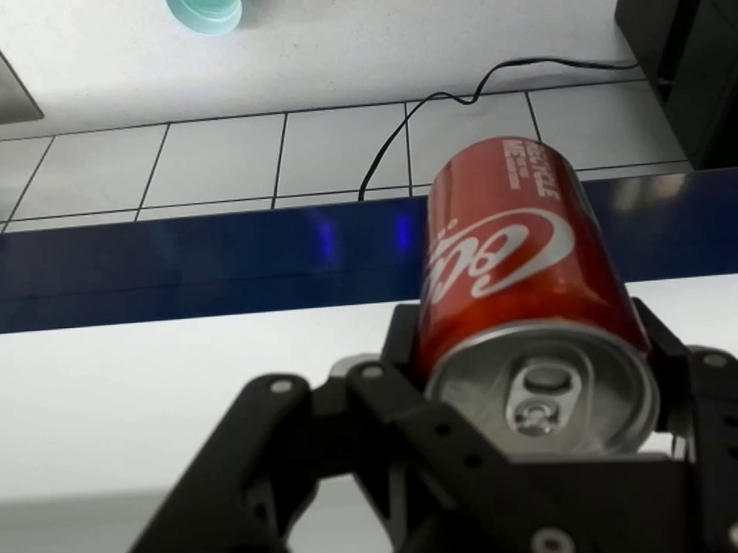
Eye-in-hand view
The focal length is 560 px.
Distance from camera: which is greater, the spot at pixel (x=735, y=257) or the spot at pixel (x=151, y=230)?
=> The spot at pixel (x=151, y=230)
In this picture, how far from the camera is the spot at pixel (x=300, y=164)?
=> About 87.9 centimeters
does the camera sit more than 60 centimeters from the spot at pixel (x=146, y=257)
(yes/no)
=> No
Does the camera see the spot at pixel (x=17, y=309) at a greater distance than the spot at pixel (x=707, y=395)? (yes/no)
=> Yes
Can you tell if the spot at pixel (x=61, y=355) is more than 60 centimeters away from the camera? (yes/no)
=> No
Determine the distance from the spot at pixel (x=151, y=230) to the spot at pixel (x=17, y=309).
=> About 7.7 centimeters
